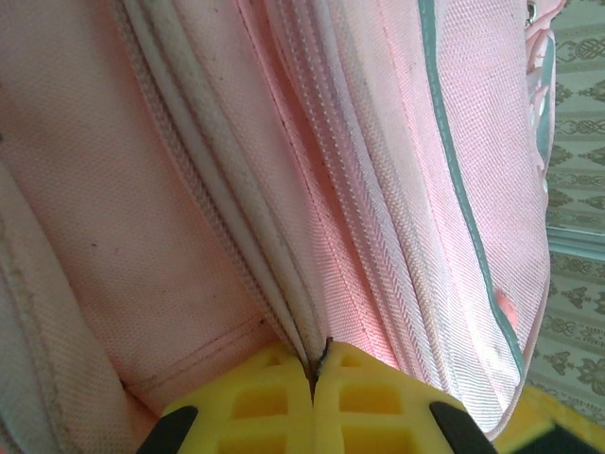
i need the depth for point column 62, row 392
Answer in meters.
0.070m
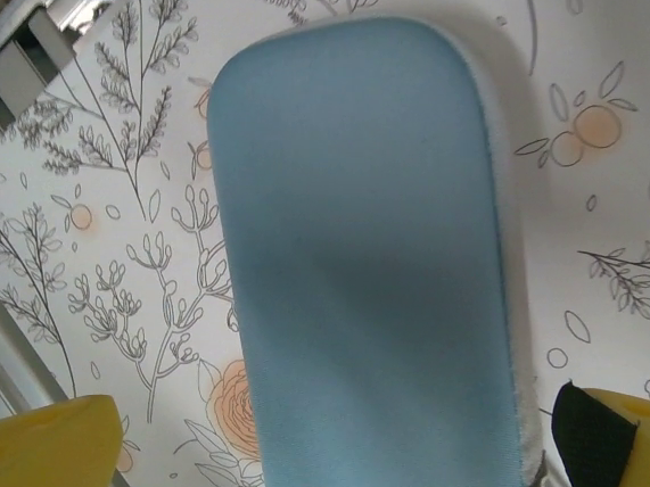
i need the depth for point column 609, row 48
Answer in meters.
0.123m
